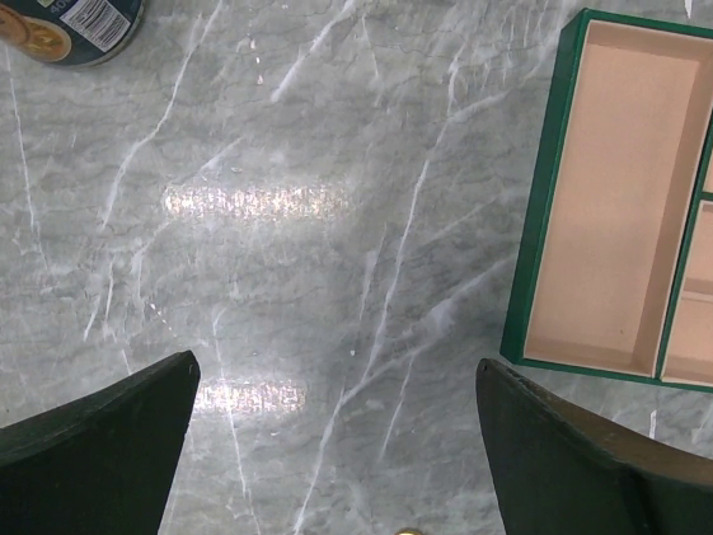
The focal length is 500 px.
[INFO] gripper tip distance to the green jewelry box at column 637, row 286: 172 mm
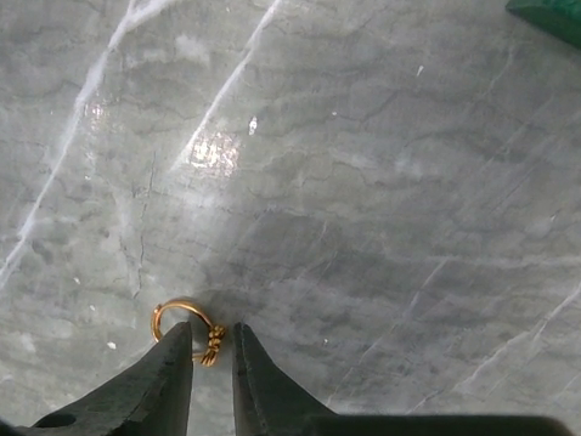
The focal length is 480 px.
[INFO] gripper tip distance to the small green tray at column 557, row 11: 112 mm
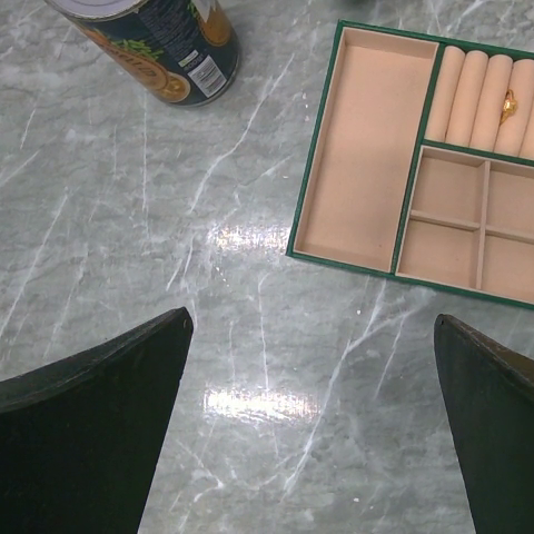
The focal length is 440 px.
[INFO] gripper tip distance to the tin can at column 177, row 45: 182 mm
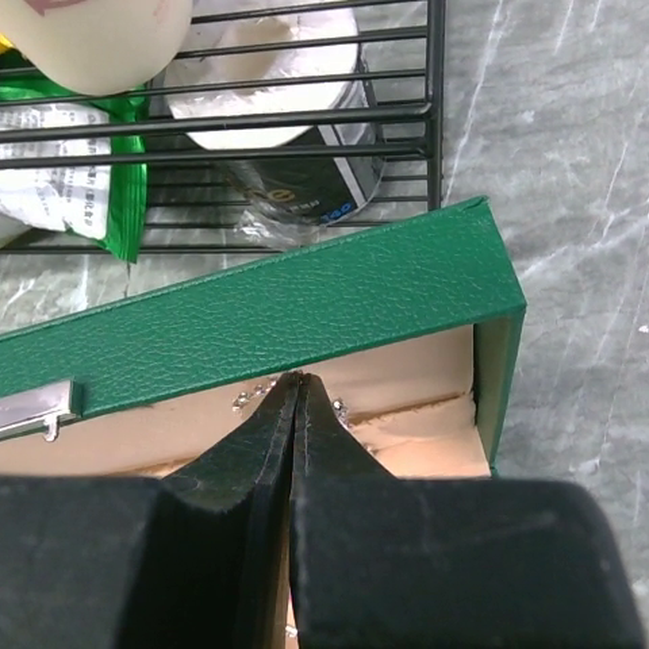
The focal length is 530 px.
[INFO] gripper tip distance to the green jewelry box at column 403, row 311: 49 mm
